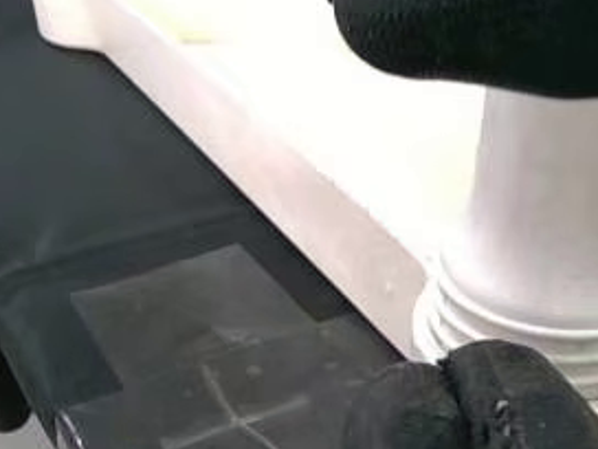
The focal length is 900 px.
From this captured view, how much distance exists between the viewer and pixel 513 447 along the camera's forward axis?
6.7cm

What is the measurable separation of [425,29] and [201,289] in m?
0.153

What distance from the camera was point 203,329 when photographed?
0.221 meters

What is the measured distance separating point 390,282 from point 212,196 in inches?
3.47

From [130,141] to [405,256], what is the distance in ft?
0.462

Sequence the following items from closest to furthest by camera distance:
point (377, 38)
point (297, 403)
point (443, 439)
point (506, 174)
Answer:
point (443, 439)
point (377, 38)
point (506, 174)
point (297, 403)

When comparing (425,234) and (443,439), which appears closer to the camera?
(443,439)

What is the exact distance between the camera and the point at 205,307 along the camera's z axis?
9.03 inches

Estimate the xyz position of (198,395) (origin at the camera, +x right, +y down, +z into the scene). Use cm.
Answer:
(-2.2, 3.8, 20.0)

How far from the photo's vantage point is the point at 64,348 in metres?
0.215

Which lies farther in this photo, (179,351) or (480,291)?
(179,351)

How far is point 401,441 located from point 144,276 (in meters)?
0.178

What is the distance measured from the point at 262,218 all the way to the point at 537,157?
0.139 meters

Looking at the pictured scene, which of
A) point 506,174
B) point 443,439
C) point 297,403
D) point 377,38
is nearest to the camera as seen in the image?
point 443,439

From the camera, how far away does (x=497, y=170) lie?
145mm

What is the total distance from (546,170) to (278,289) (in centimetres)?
11.1

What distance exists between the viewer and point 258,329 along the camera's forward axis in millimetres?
221

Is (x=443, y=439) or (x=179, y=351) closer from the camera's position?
(x=443, y=439)

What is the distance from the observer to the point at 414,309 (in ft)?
0.595

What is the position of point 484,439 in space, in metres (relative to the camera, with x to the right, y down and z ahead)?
(0.015, 0.017, 0.071)

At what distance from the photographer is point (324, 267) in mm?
235

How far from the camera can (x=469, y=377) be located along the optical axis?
0.082 meters

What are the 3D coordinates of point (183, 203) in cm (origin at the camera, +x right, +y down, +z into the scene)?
(-3.4, -0.6, 27.5)
